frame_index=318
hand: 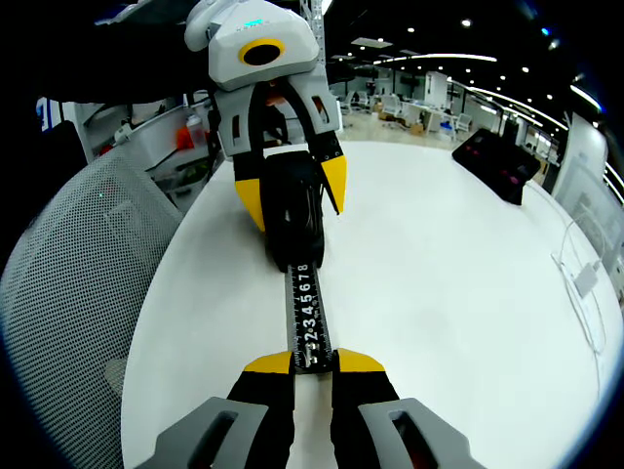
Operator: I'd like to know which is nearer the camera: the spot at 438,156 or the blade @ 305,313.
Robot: The blade @ 305,313
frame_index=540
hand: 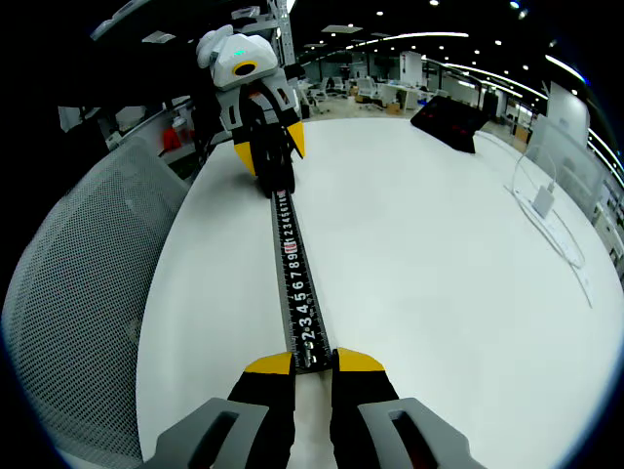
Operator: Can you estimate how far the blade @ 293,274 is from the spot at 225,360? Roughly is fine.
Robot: 86mm
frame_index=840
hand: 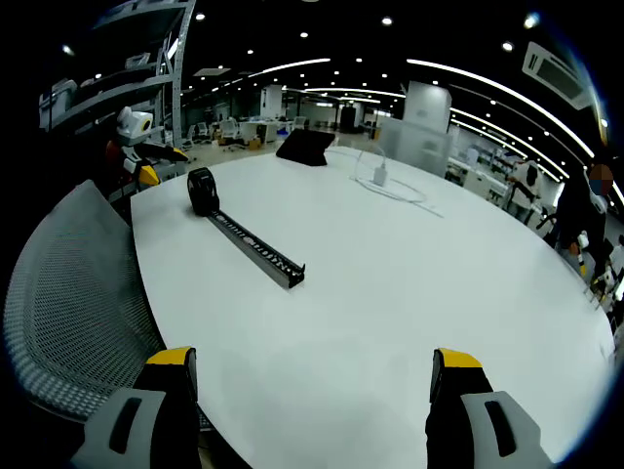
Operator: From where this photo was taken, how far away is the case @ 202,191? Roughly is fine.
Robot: 334mm
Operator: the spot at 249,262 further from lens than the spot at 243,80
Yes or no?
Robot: No
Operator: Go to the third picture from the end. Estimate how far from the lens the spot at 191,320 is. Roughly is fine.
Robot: 145mm
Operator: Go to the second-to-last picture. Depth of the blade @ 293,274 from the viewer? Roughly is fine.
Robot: 160mm
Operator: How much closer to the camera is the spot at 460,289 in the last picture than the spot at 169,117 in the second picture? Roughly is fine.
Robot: 615mm
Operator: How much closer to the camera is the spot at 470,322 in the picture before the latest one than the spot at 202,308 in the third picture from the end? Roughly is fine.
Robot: 29mm
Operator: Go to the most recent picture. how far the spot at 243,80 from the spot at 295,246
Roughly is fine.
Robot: 6683mm
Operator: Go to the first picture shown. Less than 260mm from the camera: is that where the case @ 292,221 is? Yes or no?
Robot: Yes
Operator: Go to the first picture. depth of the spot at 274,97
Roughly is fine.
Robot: 146mm
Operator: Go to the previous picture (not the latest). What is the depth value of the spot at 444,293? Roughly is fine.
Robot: 146mm
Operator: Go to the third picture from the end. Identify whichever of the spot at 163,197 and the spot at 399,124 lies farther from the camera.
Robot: The spot at 399,124
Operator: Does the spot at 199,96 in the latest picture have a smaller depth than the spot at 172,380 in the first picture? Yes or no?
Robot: No
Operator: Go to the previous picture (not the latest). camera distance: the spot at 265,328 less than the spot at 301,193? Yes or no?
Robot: Yes
